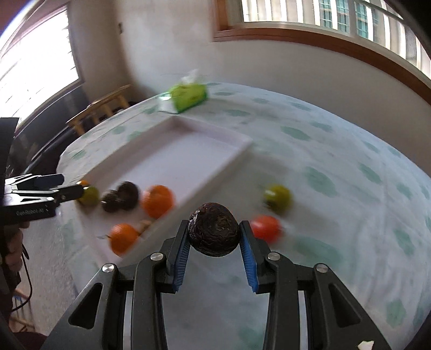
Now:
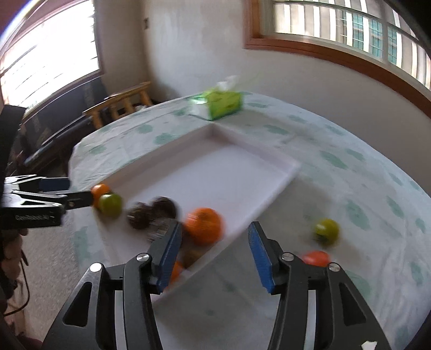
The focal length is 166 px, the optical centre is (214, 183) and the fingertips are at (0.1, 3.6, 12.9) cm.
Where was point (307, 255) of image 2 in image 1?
[255, 220]
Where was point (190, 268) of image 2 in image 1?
[142, 234]
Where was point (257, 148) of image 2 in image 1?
[212, 130]
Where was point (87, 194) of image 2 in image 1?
[75, 188]
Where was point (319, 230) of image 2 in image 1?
[268, 196]
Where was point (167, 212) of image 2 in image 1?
[129, 193]
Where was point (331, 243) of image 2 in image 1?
[283, 208]
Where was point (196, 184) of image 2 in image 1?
[157, 169]
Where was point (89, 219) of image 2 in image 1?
[73, 212]
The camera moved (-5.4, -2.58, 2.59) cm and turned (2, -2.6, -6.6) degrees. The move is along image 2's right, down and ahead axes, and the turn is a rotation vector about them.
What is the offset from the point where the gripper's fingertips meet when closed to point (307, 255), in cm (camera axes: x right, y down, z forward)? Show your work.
Match in image 1: (255, 220)
Lens distortion: too large to triangulate
Depth by eye ≈ 14.6 cm
Right of the camera ≈ 10.0 cm
Down from the camera ≈ 7.8 cm
Offset = (right, down, depth) − fingertips = (10.0, 7.8, 14.6) − (0.1, 3.6, 12.9) = (9.9, 4.2, 1.7) cm
Between the fingers? no
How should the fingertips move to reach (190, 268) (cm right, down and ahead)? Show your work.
Match in image 1: (142, 234)
Lens distortion: too large to triangulate
Depth by eye ≈ 14.5 cm
Right of the camera ≈ -2.3 cm
Down from the camera ≈ 8.3 cm
Offset = (right, down, depth) − fingertips = (-2.3, 8.3, 14.5) − (0.1, 3.6, 12.9) = (-2.4, 4.7, 1.6) cm
Between the fingers? no
